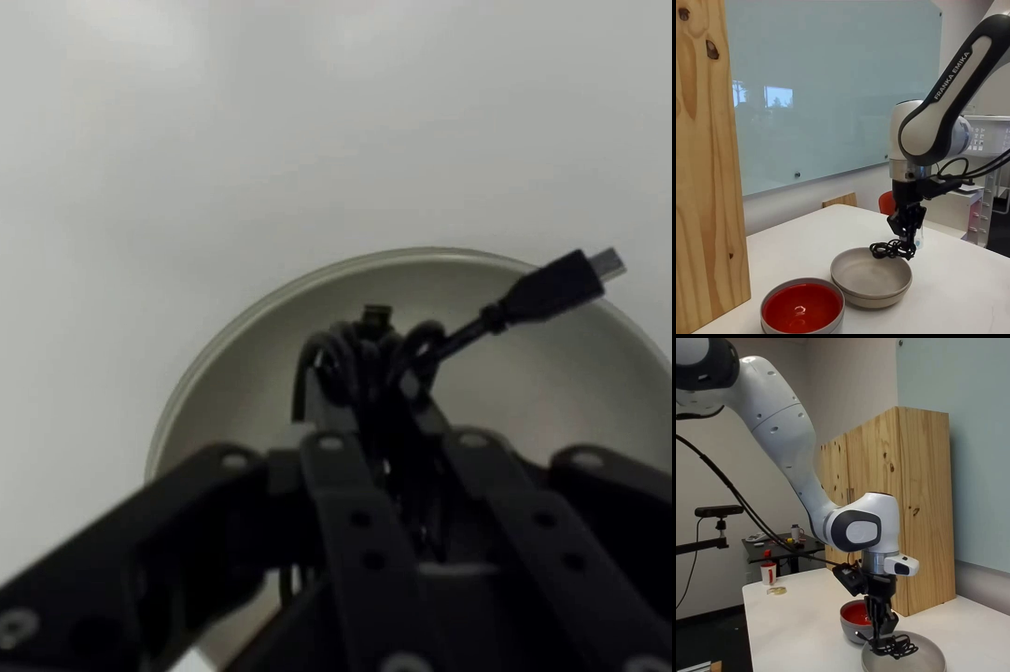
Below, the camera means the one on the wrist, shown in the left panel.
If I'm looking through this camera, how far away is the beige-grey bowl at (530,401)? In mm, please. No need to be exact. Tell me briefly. Approximately 318 mm.
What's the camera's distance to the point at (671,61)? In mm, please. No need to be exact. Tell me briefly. Depth: 298 mm.
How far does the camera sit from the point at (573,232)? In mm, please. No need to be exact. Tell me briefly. Roughly 313 mm from the viewpoint.
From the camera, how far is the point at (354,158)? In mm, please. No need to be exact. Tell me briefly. Looks like 292 mm.
